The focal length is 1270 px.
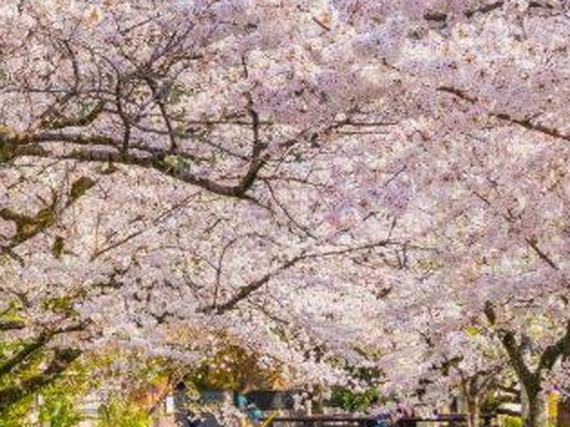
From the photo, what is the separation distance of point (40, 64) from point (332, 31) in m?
2.61

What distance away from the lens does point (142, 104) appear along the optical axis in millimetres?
8546

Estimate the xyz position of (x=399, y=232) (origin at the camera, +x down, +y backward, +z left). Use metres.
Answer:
(0.25, -16.20, -1.43)

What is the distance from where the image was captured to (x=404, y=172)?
367 inches

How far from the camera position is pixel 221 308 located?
12351mm

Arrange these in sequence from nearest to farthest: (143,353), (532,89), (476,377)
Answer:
1. (532,89)
2. (143,353)
3. (476,377)

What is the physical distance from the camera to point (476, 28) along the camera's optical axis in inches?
333

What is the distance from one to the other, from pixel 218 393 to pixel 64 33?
38.2 meters

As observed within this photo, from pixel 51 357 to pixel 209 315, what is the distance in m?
2.19

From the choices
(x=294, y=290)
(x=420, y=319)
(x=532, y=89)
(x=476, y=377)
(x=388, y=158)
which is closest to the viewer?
(x=532, y=89)

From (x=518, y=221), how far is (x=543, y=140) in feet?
6.03

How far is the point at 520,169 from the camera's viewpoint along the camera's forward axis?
10598mm

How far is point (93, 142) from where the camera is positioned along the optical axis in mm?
7732

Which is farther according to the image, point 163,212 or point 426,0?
point 163,212

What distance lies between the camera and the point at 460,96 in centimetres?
806

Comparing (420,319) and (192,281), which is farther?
(420,319)

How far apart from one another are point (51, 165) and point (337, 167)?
8.32ft

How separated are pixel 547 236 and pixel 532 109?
15.1 feet

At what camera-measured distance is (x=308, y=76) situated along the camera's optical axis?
314 inches

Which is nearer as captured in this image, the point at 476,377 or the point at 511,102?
the point at 511,102

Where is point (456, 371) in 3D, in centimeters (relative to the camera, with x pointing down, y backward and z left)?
(428, -3453, -463)

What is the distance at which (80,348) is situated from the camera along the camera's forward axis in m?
11.5

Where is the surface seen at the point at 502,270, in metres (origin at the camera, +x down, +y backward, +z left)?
(0.68, -15.17, -2.55)
